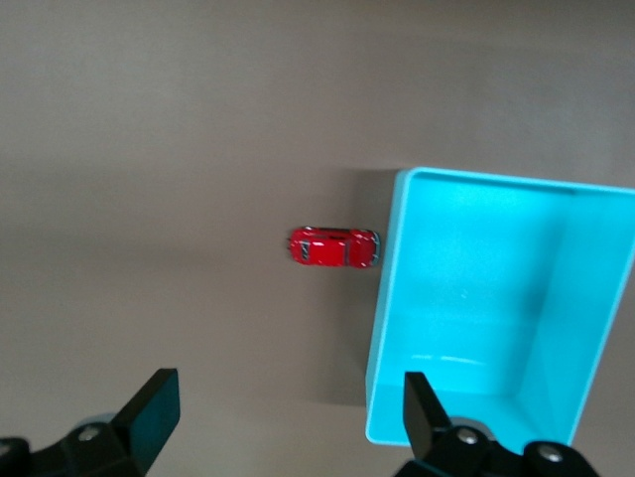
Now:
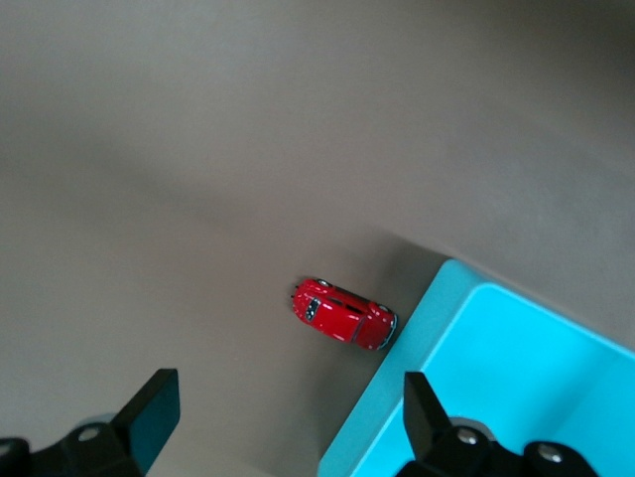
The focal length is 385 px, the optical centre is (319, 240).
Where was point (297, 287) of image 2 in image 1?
[289, 240]
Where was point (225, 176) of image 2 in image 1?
[201, 173]
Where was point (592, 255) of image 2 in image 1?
[515, 123]
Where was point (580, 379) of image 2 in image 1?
[549, 229]
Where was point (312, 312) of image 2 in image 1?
[307, 254]
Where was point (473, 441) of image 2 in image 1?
on the gripper
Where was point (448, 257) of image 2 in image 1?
[399, 170]
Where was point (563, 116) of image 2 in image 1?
[443, 21]
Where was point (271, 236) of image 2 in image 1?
[254, 206]
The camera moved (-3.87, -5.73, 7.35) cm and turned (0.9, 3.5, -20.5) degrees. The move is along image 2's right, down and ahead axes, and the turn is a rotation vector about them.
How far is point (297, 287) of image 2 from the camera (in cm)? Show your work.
In image 1: (289, 240)
Lens distortion: small
Without the rotation = (289, 240) rotated by (-0.9, -3.5, 20.5) degrees = (267, 231)
Disparity in y = 231 - 287 = -56 px
Pixels from centre = 231 - 240 = -9 px
Depth = (focal length * move down - pixels from centre * move ahead) / disparity = (385 * (-5.73) - (-9) * 7.35) / (-56) = (-2206.05 - (-66.15)) / (-56) = -2139.9 / (-56) = 38.2 cm
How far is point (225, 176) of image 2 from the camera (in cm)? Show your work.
In image 1: (201, 173)
Lens distortion: small
Without the rotation = (201, 173) rotated by (-0.9, -3.5, 20.5) degrees = (206, 136)
Disparity in y = 136 - 176 = -40 px
Pixels from centre = 136 - 240 = -104 px
Depth = (focal length * move down - pixels from centre * move ahead) / disparity = (385 * (-5.73) - (-104) * 7.35) / (-40) = (-2206.05 - (-764.4)) / (-40) = -1441.65 / (-40) = 36.0 cm
